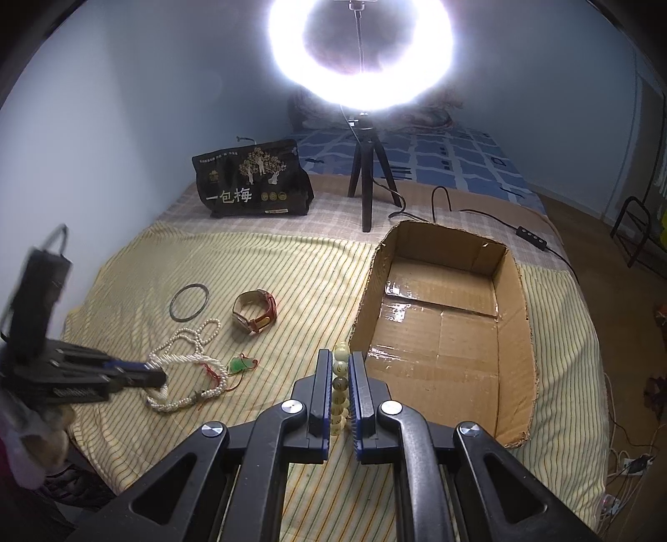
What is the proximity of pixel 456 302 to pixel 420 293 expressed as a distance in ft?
0.158

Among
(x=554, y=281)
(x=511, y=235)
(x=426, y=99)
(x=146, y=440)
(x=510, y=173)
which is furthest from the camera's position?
(x=426, y=99)

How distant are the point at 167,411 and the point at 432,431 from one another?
300mm

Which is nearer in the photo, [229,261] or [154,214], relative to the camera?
[229,261]

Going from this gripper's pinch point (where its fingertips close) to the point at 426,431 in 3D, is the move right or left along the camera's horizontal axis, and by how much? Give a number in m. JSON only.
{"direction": "right", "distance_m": 0.026}

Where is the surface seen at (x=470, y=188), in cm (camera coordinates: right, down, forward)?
(34.9, -26.3, 56.4)

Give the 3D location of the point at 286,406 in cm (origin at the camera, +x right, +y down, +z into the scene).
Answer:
(-1.6, 3.9, 7.8)

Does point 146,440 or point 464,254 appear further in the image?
point 464,254

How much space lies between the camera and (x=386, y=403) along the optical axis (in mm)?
81

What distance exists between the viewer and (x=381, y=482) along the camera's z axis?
18.1 cm

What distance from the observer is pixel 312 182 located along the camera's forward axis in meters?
0.570

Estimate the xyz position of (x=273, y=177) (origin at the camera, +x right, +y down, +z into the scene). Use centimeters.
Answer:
(-11.4, -20.5, 43.0)

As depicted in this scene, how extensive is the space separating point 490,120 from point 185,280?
66.64 inches

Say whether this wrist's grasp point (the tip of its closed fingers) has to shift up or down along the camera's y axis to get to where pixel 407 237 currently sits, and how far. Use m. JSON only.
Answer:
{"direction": "up", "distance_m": 0.109}

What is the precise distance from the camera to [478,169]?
2.215 feet

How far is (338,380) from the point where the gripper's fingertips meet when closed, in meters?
0.012

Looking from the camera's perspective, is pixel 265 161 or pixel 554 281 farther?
pixel 265 161

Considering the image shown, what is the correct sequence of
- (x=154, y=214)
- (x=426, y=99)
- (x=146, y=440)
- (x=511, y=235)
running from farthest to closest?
(x=426, y=99), (x=154, y=214), (x=511, y=235), (x=146, y=440)

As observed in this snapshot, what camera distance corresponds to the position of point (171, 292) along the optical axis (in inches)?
14.06

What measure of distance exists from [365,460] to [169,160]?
77.1 cm

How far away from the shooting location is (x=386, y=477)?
183 millimetres

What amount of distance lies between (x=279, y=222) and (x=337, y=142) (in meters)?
0.580

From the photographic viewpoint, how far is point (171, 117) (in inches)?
18.60

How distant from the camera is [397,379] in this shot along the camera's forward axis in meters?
0.243

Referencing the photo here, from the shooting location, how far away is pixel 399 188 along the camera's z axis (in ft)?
1.735

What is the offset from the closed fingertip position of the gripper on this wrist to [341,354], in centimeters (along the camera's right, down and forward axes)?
(0.2, -0.4, -0.2)

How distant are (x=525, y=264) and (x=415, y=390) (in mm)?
307
